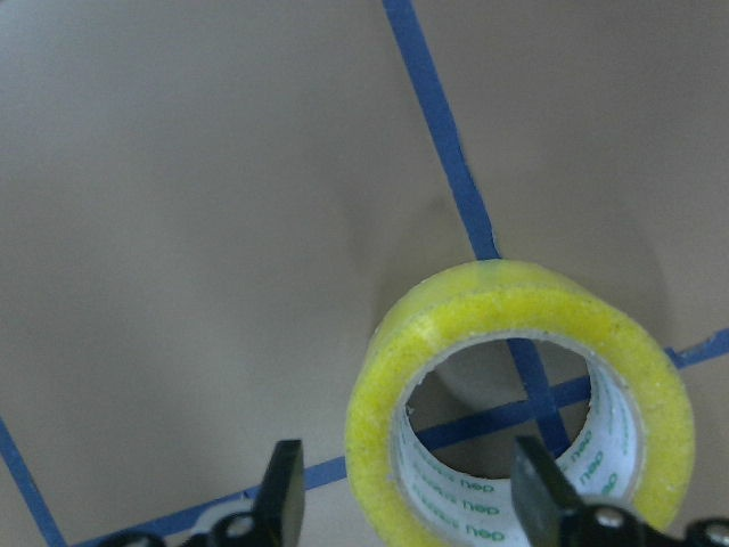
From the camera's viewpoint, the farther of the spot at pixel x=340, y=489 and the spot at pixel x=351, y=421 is the spot at pixel x=340, y=489.
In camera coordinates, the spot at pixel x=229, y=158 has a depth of 21.0 cm.
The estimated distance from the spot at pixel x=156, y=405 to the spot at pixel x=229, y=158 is 11.3 cm.
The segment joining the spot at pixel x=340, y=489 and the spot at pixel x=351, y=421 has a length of 7.0 cm.
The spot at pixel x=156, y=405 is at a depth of 23.3 cm.
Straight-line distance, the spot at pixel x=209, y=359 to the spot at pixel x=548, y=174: 15.8 cm.
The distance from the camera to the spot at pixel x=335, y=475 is 23.1 cm.
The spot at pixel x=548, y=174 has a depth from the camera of 20.0 cm.
